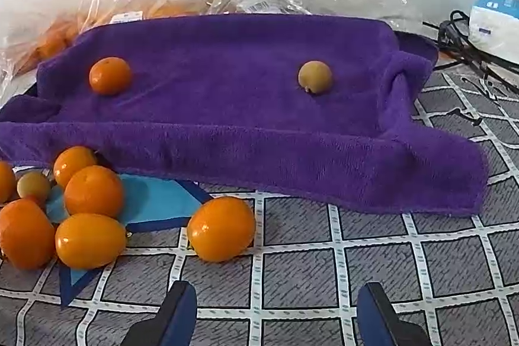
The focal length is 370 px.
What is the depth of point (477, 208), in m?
0.193
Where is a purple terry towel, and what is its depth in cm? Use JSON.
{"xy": [215, 107], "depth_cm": 27.8}
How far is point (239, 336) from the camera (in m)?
0.158
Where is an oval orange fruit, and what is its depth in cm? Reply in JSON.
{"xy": [96, 190], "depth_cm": 19.6}
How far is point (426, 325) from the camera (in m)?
0.157
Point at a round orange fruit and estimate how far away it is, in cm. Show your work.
Pixel: (221, 230)
Endpoints: (192, 247), (251, 210)
Span in the image = sqrt((251 - 192)**2 + (247 - 210)**2) = 70 px
True span ~ 3.5 cm
Depth = focal length * true span / span in the image = 370 * 3.5 / 70 = 18.5 cm
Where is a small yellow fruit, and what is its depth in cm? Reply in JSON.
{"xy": [314, 75], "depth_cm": 27.4}
